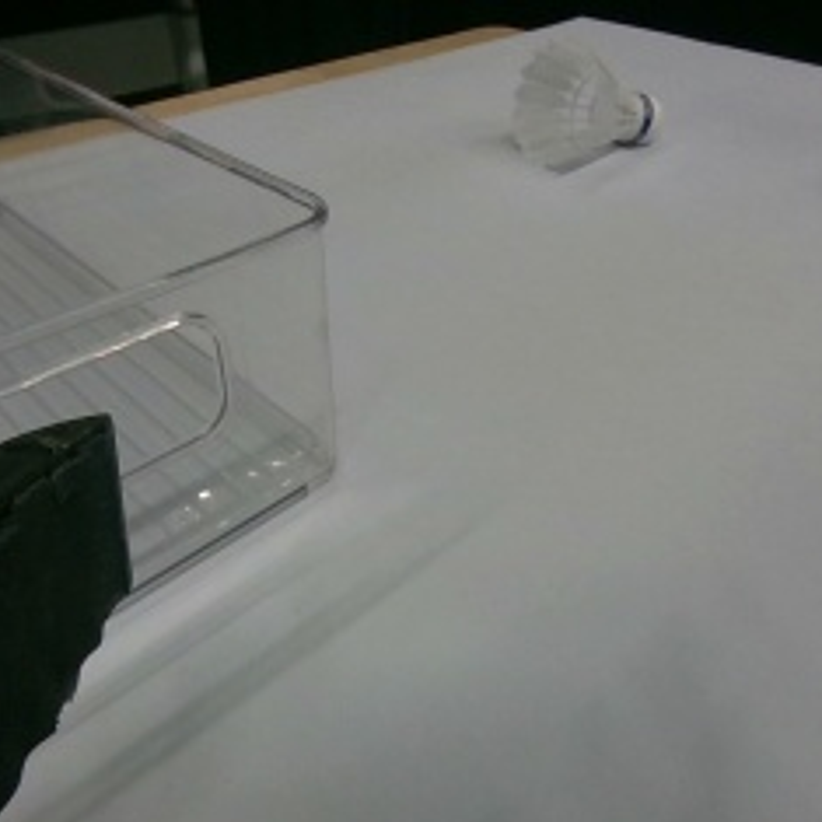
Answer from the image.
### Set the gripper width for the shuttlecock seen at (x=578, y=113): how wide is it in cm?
~6.2 cm.

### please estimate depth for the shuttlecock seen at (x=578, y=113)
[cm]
~39.2 cm.

